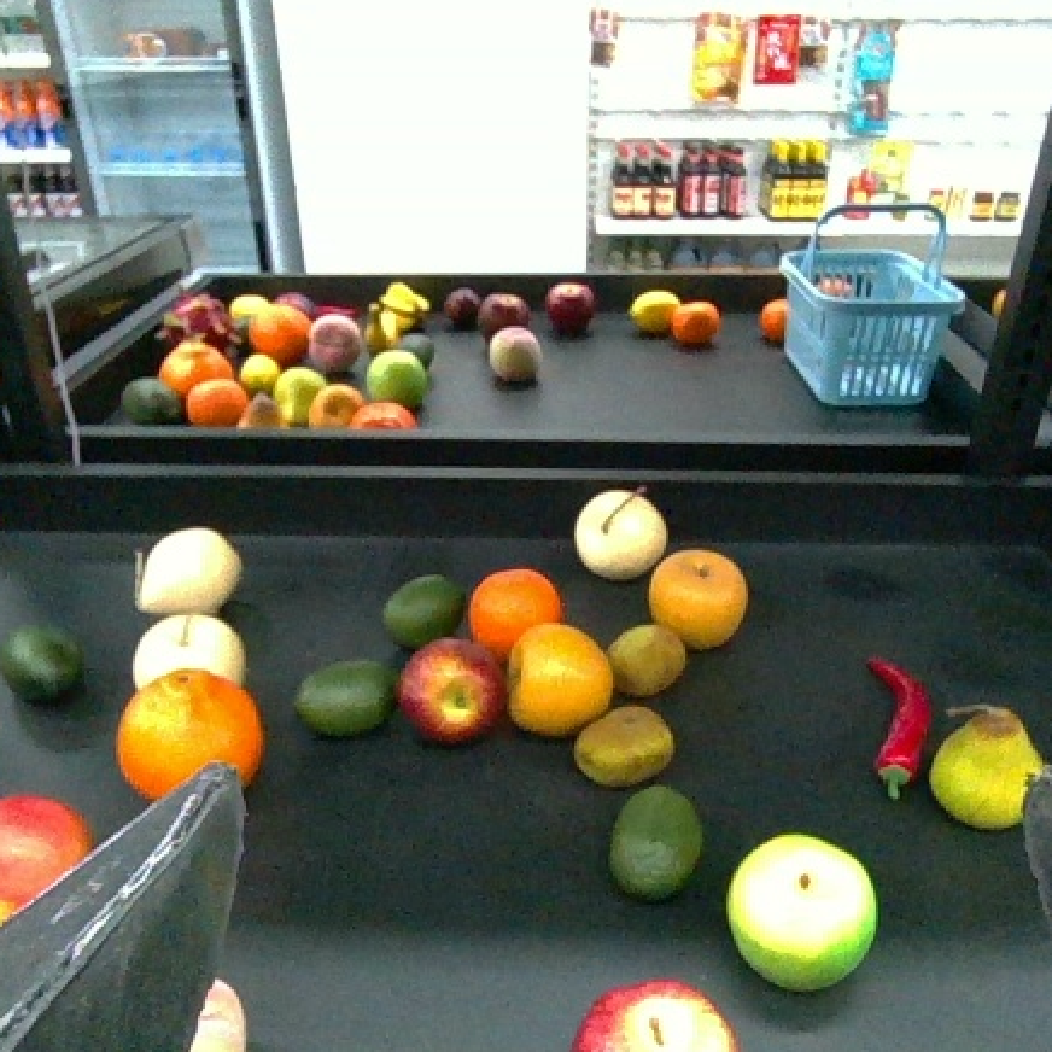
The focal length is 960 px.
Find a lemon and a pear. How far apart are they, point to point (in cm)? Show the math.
Lemon: pixel (652, 310), depth: about 157.5 cm
Pear: pixel (985, 768), depth: about 63.0 cm
Gap across the image: about 58.5 cm
Depth gap = 157.5 - 63.0 = 94.5 cm
Total distance = sqrt(gap across the image^2 + depth gap^2) = sqrt(58.5^2 + 94.5^2) = 111.1 cm
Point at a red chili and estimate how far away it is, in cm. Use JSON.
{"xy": [898, 761], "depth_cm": 67.9}
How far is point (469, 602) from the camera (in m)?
0.891
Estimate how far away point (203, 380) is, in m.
1.269
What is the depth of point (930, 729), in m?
0.743
